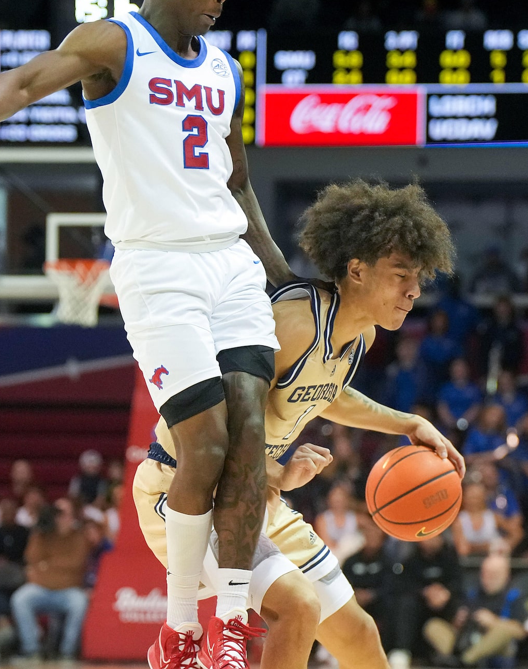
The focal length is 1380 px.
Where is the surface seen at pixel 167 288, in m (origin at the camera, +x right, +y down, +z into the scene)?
(-0.27, -0.13, 3.86)

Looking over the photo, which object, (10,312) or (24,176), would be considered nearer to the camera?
(24,176)

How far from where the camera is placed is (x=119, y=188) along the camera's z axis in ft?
12.9

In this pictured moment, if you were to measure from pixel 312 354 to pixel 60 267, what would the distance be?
767 cm

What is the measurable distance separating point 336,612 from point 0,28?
361 inches

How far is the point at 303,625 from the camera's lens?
4120 millimetres

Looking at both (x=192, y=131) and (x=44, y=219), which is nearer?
(x=192, y=131)

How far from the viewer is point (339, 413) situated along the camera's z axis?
15.1 feet

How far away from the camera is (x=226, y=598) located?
12.6ft

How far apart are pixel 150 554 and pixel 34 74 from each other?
7.88m

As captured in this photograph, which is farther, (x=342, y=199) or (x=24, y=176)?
(x=24, y=176)

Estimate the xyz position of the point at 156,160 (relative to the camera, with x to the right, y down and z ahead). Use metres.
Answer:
(-0.30, -0.49, 3.89)

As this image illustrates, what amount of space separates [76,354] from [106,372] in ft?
1.39

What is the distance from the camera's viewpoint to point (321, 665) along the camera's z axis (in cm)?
1101

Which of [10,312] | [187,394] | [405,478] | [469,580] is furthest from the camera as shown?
[10,312]

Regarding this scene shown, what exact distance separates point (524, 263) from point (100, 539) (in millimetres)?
7460

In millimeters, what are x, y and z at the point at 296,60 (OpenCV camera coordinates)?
(303, -2532, 12858)

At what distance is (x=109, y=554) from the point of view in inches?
447

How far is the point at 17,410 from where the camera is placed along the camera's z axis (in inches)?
671

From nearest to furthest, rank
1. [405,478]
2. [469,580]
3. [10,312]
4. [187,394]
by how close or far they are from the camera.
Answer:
1. [187,394]
2. [405,478]
3. [469,580]
4. [10,312]

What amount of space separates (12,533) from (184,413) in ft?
29.1

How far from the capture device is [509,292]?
52.7ft

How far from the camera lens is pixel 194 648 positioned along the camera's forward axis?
3.89 metres
